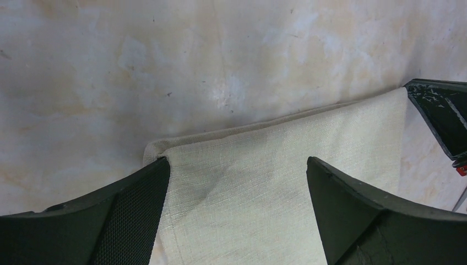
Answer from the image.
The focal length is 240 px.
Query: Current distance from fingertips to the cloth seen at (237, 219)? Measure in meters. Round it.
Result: The fingertips are 0.07m from the cloth seen at (237, 219).
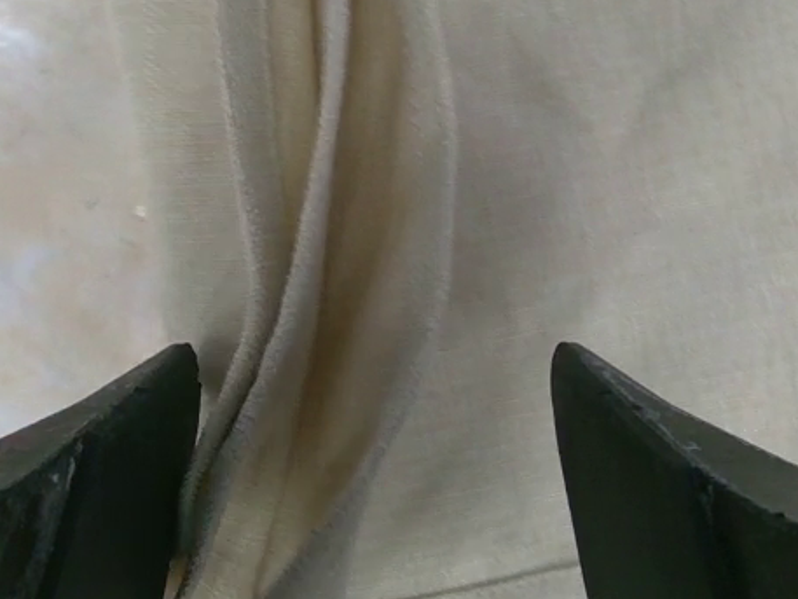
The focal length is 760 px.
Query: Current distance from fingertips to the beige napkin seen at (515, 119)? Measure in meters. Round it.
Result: The fingertips are 0.07m from the beige napkin seen at (515, 119).
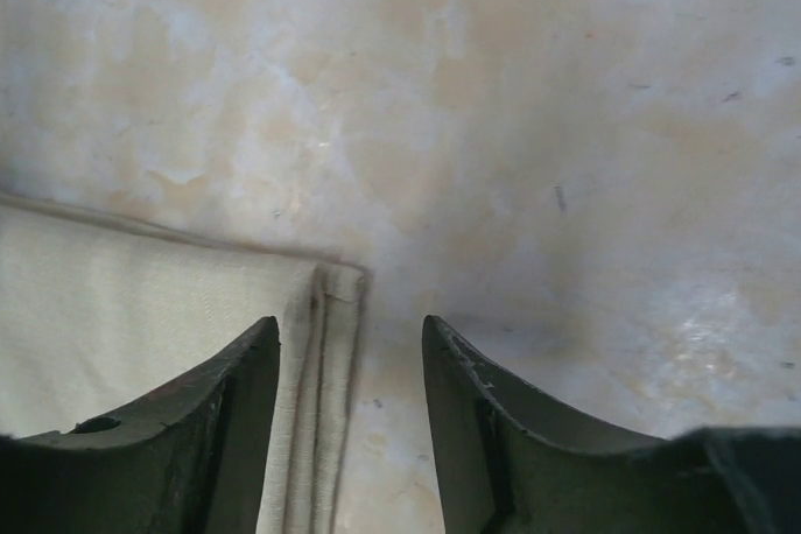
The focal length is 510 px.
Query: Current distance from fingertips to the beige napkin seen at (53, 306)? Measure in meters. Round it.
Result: The fingertips are 0.14m from the beige napkin seen at (53, 306).
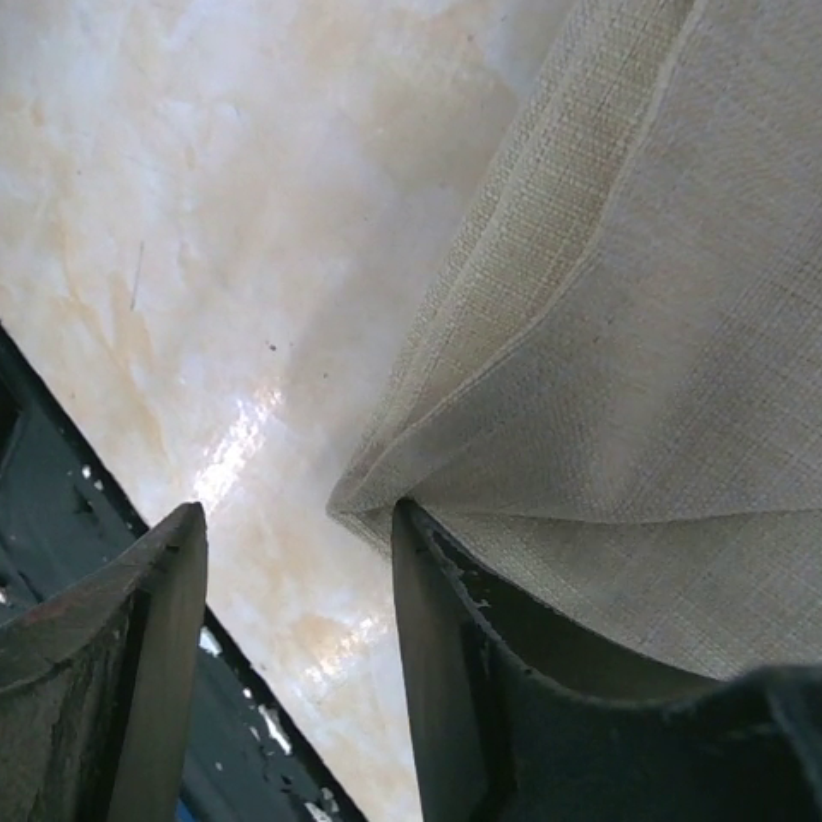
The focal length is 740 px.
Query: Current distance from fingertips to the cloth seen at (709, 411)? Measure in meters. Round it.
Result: The fingertips are 0.08m from the cloth seen at (709, 411).
